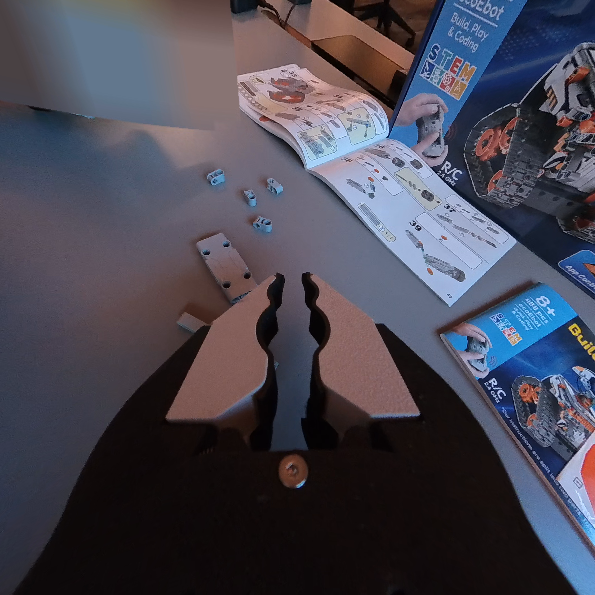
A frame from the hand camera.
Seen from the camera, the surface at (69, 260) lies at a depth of 17.5 cm.
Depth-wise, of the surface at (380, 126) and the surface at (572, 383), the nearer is the surface at (572, 383).
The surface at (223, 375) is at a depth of 7.5 cm.
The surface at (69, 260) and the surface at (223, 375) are 17.7 cm apart.
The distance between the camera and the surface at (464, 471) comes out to 5.4 cm.
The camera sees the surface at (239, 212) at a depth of 21.7 cm.
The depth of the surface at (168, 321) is 16.6 cm.
